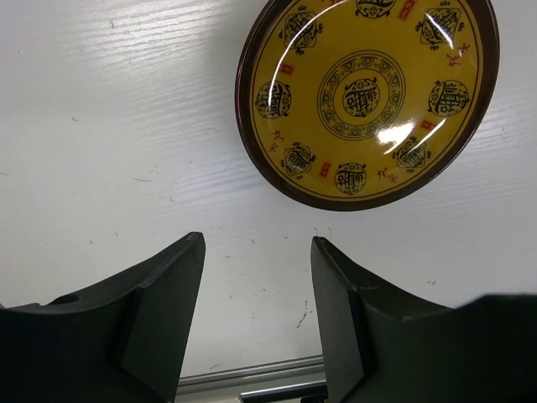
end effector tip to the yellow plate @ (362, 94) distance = 116 millimetres
